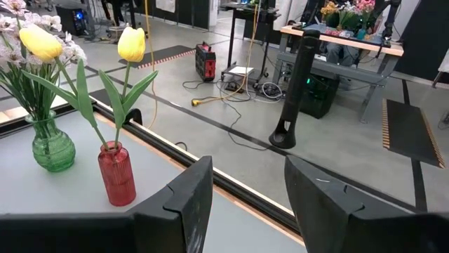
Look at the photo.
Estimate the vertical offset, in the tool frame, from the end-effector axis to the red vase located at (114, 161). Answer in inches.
5.6 in down
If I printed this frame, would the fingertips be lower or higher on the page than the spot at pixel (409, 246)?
higher
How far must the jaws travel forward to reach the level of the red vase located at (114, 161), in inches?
10.0 in
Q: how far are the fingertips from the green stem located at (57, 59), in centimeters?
34.0 cm
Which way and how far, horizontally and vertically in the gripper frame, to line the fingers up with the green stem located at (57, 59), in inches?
9.8 in left / 1.3 in up
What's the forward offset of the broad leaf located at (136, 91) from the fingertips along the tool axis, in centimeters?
25.8 cm
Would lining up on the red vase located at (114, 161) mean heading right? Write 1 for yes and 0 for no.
0
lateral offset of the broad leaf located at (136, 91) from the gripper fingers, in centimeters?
15.4 cm left
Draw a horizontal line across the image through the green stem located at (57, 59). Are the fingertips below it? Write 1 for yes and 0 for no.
1
